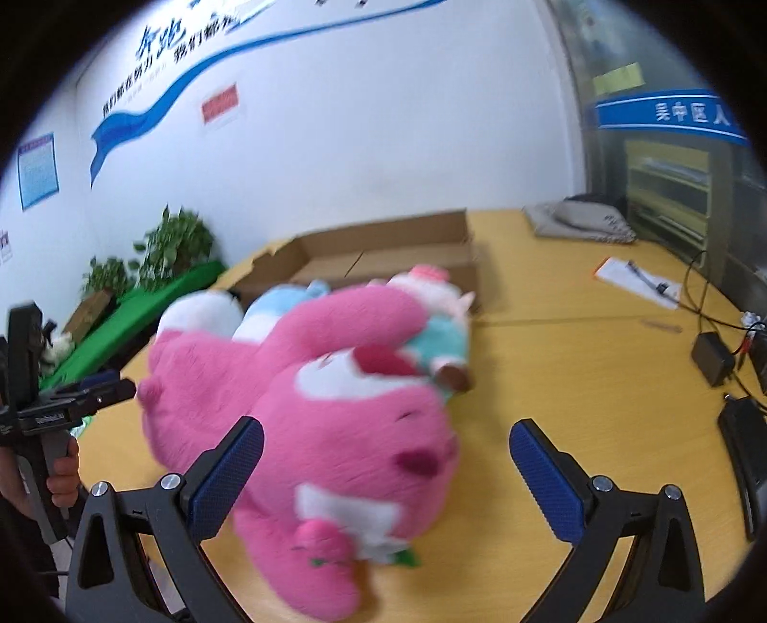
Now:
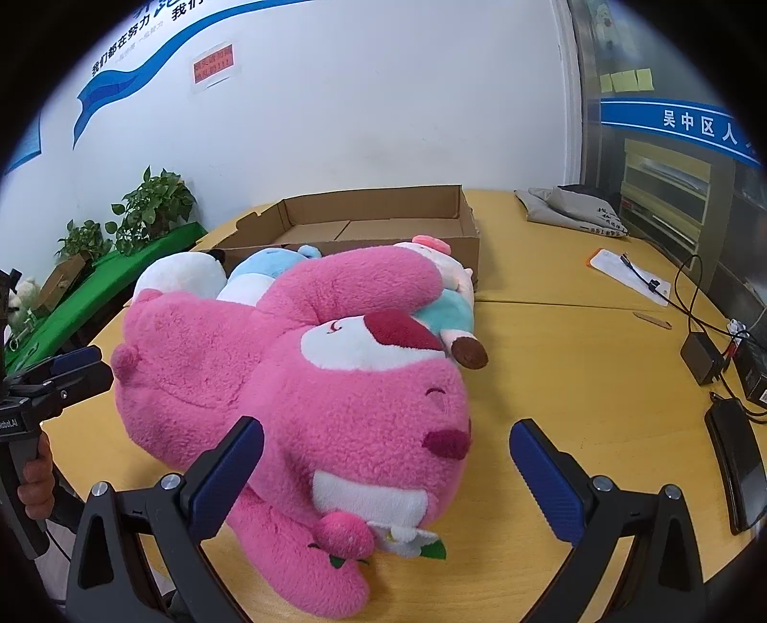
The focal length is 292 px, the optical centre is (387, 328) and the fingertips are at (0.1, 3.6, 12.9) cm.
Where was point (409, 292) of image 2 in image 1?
[391, 327]
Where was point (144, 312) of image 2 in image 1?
[165, 350]
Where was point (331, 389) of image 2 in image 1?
[317, 415]
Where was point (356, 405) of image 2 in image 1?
[337, 428]
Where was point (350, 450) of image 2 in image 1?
[329, 466]
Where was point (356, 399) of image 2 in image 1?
[337, 423]
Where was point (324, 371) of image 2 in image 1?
[312, 400]
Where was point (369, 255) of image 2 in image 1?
[357, 295]
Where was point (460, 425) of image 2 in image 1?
[436, 445]
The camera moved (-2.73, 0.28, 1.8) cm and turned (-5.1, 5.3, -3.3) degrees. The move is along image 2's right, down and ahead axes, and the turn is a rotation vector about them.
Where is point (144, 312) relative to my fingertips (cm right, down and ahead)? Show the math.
Match in image 1: (165, 350)
Lens distortion: too large to triangulate
Estimated depth ≈ 16.1 cm
Right of the camera ≈ -18.1 cm
Down from the camera ≈ -1.2 cm
From the fingertips = (right, down, depth) − fingertips = (-18.1, -1.2, 16.1) − (0.1, 3.6, 12.9) = (-18.2, -4.8, 3.2) cm
Between the fingers? no
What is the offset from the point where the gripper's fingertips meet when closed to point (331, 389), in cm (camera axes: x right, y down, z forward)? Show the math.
Match in image 1: (317, 415)
Lens distortion: small
Without the rotation = (317, 415) rotated by (5.1, -5.3, 3.3) degrees = (285, 384)
Disparity in x = 285 − 331 = -46 px
Pixels from centre = 285 − 387 = -102 px
Depth = (focal length × move right − pixels from centre × move ahead) / disparity = (292 × (-2.73) − (-102) × 1.8) / (-46) = (-797.16 − (-183.6)) / (-46) = -613.56 / (-46) = 13.3 cm
Right of the camera = (x − centre x) × depth / focal length = (331 − 387) × 13.3 / 292 = -2.6 cm
Down from the camera = (y − centre y) × depth / focal length = (389 − 328) × 13.3 / 292 = 2.8 cm
From the fingertips = (right, down, depth) − fingertips = (-2.6, 2.8, 13.3) − (0.1, 3.6, 12.9) = (-2.7, -0.8, 0.4) cm
Between the fingers? maybe
